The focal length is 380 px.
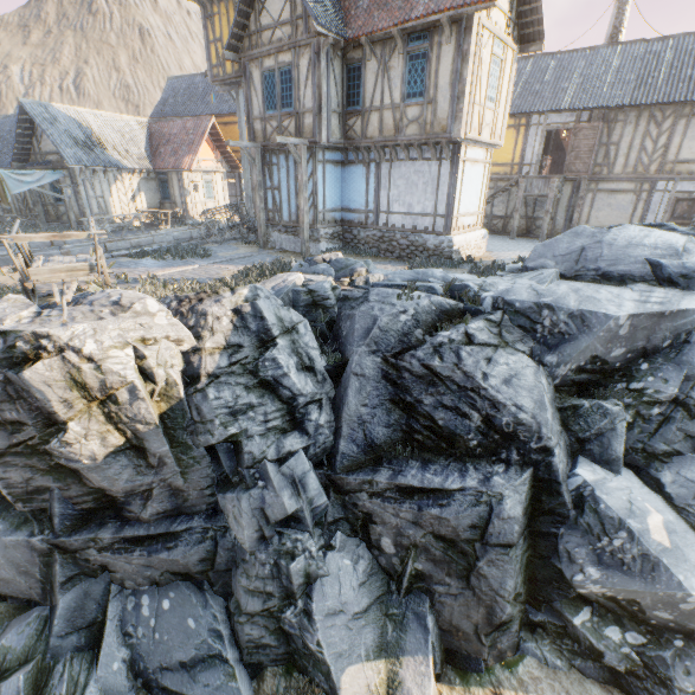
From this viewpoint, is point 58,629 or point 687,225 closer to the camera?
point 58,629

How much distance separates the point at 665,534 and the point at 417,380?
648 cm

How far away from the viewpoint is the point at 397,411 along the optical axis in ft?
29.7

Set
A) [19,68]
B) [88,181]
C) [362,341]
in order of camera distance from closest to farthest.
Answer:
[362,341]
[88,181]
[19,68]

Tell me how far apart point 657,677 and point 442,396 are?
810cm

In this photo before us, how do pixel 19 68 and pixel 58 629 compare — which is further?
pixel 19 68

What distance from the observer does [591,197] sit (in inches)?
747

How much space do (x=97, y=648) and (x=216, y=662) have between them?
2840mm

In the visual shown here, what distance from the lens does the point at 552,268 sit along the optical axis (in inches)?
444

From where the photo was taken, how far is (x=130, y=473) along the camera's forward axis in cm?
768

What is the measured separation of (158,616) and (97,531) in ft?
7.83

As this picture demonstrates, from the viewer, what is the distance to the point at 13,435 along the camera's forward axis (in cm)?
742

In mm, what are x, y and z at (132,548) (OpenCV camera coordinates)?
(-4745, 4444, 8211)

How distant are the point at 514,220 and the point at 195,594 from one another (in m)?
20.2

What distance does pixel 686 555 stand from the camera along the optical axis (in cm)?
837

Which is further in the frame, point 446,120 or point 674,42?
point 674,42

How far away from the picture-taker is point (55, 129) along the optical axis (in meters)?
19.9

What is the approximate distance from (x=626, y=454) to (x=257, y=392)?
9.91 metres

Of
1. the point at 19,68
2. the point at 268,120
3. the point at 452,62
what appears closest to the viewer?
the point at 452,62

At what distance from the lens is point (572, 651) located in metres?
9.21

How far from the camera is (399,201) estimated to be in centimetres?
1435

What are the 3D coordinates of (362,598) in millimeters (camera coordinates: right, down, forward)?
(347, 5664, 8431)

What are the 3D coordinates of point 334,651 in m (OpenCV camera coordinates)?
(-0.27, 6.42, 7.86)
